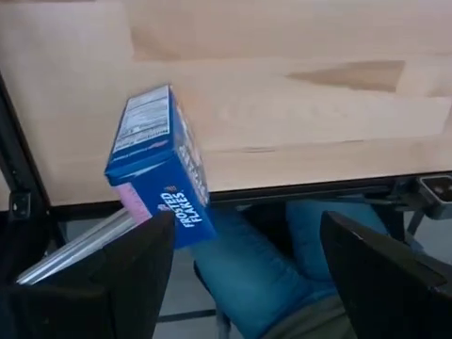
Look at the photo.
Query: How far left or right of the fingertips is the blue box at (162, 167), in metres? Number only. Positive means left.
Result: 0.045
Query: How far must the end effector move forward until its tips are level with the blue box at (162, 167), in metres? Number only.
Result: 0.065
